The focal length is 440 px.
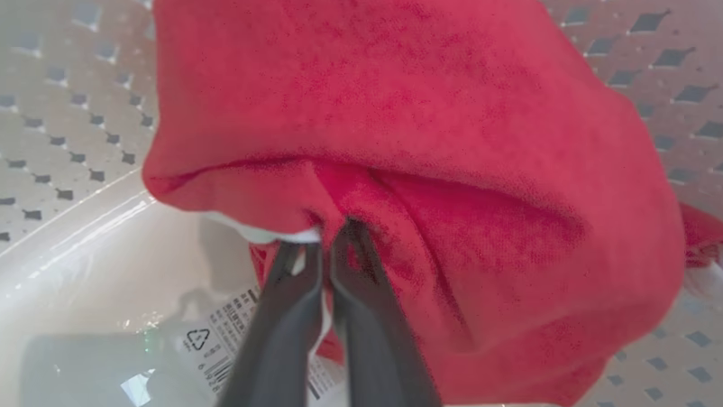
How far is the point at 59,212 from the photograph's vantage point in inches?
6.87

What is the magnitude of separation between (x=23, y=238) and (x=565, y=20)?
221 millimetres

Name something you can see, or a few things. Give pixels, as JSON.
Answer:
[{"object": "barcode sticker", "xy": [230, 343]}, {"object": "clothing", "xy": [411, 117]}]

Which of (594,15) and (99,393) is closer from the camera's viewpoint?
(594,15)

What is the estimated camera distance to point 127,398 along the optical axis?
0.184 m

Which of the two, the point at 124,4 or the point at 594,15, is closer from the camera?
the point at 124,4

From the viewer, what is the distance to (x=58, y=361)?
0.177 metres

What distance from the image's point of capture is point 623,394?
0.174 m

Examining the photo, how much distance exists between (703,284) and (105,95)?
213mm

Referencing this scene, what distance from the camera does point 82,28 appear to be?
109 millimetres

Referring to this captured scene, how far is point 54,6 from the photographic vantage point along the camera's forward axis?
9.6cm

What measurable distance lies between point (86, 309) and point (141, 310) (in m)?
0.023

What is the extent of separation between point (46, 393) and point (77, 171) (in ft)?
0.309

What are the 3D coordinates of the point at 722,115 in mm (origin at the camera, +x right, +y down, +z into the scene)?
(107, -26, 131)

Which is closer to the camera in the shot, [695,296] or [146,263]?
[695,296]

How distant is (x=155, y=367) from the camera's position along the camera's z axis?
0.615ft

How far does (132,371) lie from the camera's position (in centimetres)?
18.5

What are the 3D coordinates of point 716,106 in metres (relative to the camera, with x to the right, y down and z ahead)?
(0.106, -0.029, 0.131)
